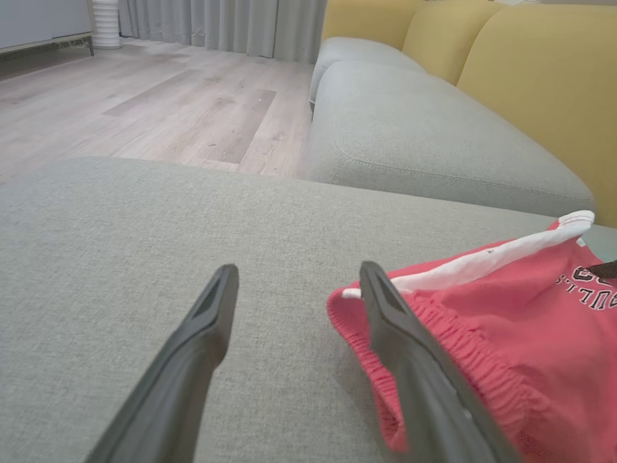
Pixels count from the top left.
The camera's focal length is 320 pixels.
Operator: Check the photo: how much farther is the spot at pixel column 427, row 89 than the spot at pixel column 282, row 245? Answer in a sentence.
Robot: The depth of the spot at pixel column 427, row 89 exceeds that of the spot at pixel column 282, row 245 by 30.7 inches.
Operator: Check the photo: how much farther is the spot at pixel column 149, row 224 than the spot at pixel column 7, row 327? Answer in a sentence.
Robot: The depth of the spot at pixel column 149, row 224 exceeds that of the spot at pixel column 7, row 327 by 3.8 inches.
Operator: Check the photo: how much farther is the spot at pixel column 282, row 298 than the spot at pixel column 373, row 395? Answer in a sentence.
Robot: The depth of the spot at pixel column 282, row 298 exceeds that of the spot at pixel column 373, row 395 by 1.9 inches.
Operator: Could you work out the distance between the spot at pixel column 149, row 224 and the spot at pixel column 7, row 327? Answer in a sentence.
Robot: The spot at pixel column 149, row 224 and the spot at pixel column 7, row 327 are 4.9 inches apart.
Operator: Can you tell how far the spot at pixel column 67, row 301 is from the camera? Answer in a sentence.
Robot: The spot at pixel column 67, row 301 is at a depth of 7.7 inches.
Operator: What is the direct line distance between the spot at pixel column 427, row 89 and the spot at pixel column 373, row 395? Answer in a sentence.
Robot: Between the spot at pixel column 427, row 89 and the spot at pixel column 373, row 395, the distance is 43.1 inches.
